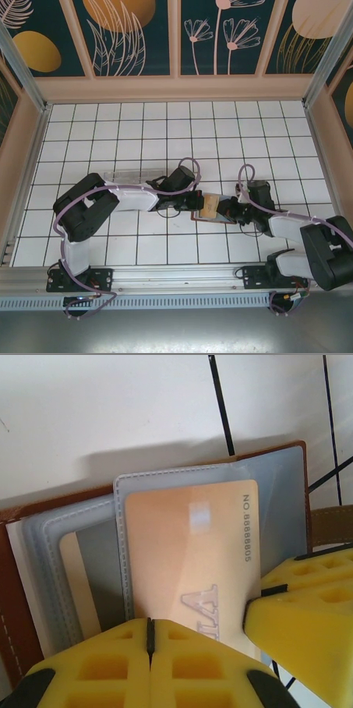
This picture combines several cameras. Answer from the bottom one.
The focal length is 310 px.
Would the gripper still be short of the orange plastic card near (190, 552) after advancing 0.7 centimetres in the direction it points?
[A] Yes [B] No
A
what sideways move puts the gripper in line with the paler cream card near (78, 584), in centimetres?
left 2.0 centimetres
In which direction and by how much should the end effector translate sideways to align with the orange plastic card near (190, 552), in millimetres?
right 13 millimetres
